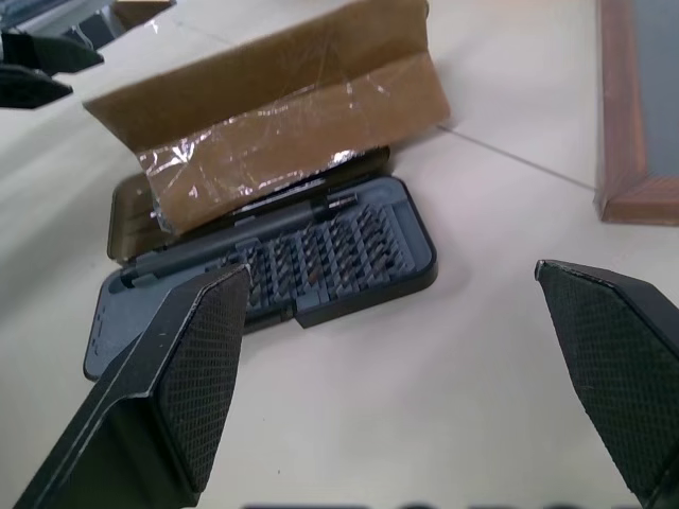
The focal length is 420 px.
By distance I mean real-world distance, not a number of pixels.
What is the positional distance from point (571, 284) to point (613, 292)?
0.53 inches

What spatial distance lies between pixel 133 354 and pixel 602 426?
8.3 cm

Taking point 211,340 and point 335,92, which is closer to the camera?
point 211,340

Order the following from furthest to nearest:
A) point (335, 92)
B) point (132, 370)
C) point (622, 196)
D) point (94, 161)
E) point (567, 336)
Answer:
point (94, 161) > point (335, 92) > point (622, 196) > point (567, 336) > point (132, 370)

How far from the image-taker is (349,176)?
0.933 ft

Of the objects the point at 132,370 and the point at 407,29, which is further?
the point at 407,29

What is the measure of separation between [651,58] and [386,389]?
0.27 m

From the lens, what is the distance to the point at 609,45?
0.934ft

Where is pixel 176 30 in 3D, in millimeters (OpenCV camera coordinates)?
(-239, -340, 628)

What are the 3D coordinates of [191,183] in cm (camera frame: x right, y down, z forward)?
(-9.9, -4.9, 29.1)

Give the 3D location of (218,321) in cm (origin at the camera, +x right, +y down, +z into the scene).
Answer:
(-2.2, 1.3, 8.0)

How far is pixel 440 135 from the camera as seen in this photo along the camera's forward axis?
292 millimetres

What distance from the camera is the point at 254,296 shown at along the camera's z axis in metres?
0.23

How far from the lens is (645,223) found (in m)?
0.21

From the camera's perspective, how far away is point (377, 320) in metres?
0.22

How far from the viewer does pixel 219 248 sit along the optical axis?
26.5 centimetres

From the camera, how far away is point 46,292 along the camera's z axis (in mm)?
303

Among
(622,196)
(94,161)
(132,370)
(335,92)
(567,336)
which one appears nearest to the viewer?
(132,370)

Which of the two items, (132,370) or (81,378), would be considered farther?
(81,378)

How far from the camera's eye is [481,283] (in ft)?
0.70

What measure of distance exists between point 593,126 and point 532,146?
0.128 feet

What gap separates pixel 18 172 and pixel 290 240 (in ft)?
1.20

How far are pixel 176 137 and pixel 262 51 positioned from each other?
0.08 metres
